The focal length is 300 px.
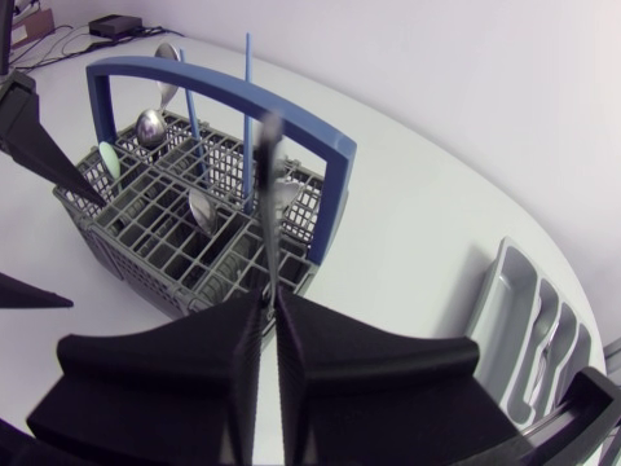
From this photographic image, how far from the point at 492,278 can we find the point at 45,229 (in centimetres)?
58.1

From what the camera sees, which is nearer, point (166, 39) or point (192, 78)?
point (192, 78)

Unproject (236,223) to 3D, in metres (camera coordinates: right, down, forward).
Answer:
(-0.053, -0.007, 0.204)

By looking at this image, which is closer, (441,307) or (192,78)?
(192,78)

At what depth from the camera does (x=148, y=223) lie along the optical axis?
0.191 m

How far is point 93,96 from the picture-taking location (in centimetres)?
17.0

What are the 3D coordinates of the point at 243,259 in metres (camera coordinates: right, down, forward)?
(-0.041, 0.017, 0.180)

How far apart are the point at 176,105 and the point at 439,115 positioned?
53.3 centimetres

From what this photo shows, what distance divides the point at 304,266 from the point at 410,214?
0.957 feet

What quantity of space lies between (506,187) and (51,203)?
85.4cm

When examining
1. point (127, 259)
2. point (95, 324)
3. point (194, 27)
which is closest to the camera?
point (127, 259)

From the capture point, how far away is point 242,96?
13.1cm

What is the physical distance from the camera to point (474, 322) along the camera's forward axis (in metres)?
0.290

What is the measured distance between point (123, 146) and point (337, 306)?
27.1 cm

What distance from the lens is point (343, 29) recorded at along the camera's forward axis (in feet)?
1.717

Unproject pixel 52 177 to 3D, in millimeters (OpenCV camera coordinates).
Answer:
(-139, -29, 112)

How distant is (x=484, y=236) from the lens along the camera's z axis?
447 mm

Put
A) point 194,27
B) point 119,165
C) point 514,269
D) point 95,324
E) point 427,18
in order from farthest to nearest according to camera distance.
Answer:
1. point 194,27
2. point 427,18
3. point 514,269
4. point 95,324
5. point 119,165

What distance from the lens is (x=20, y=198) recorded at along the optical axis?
0.903 ft

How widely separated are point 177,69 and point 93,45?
35.41 inches

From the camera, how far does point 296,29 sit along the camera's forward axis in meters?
0.569

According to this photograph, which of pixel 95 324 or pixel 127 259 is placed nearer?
pixel 127 259

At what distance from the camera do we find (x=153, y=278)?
0.168m
